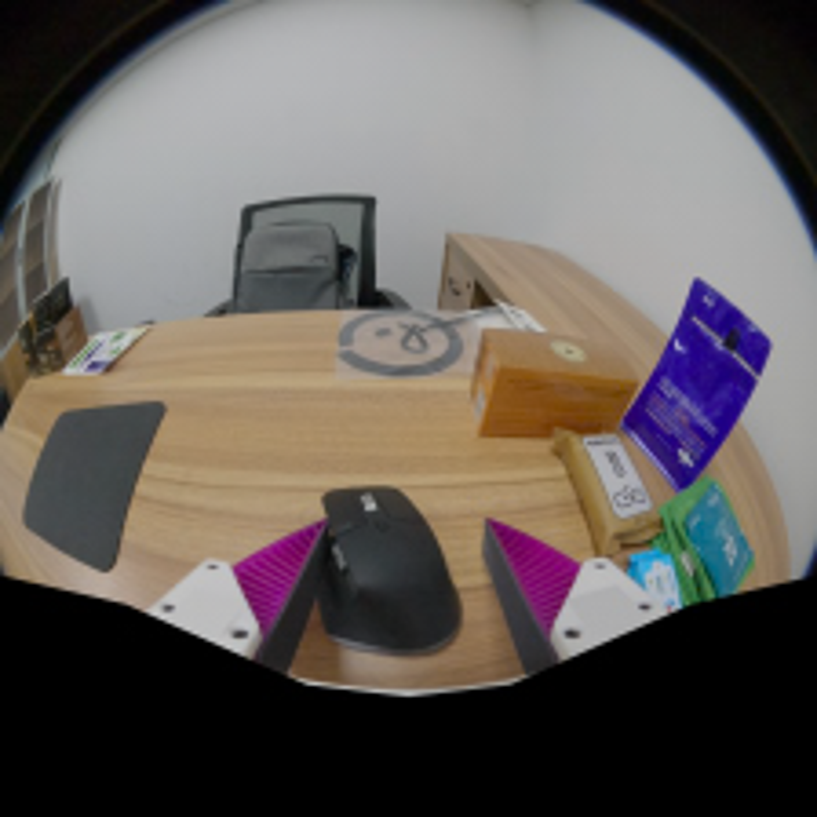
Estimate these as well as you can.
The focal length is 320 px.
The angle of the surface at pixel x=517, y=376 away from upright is 4°.
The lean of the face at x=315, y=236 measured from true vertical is 17°.
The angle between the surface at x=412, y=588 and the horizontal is 38°.
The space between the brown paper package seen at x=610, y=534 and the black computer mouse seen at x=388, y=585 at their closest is 11.0 centimeters.
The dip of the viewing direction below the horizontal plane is 42°.
